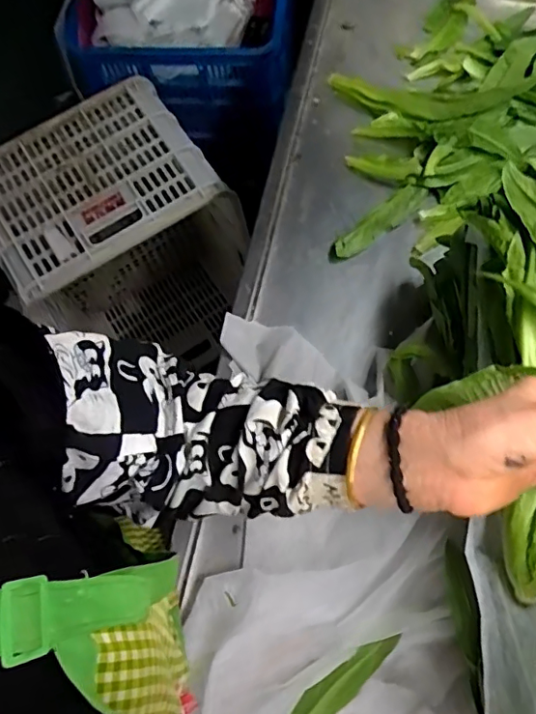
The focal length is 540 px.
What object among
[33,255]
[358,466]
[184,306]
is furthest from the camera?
[184,306]

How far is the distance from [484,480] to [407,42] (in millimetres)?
672

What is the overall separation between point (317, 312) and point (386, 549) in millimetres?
281

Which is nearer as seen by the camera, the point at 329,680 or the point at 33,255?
the point at 329,680

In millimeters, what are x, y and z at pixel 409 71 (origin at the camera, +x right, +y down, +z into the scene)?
(187, -369, 727)

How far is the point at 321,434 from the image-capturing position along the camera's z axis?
329 mm

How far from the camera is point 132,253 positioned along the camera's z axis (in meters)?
1.44

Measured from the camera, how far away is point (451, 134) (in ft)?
2.11

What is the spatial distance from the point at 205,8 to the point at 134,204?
478mm

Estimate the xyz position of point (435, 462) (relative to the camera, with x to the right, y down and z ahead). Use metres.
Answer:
(0.093, 0.059, 0.289)

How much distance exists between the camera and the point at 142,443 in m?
0.32

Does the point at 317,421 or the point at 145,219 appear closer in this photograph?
the point at 317,421

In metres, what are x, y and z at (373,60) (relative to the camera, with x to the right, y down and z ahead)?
(0.144, -0.394, 0.752)

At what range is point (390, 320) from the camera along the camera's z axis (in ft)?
2.00

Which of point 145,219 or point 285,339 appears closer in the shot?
point 285,339

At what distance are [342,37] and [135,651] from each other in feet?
2.54

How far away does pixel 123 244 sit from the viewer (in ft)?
3.10

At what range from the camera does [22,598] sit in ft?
0.68

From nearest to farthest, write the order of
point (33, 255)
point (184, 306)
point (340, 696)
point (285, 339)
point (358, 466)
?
point (358, 466) → point (340, 696) → point (285, 339) → point (33, 255) → point (184, 306)

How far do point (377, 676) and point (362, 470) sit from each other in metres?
0.28

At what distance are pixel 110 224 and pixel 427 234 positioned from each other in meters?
0.57

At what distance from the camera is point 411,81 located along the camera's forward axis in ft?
2.38

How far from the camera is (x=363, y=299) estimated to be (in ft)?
2.06
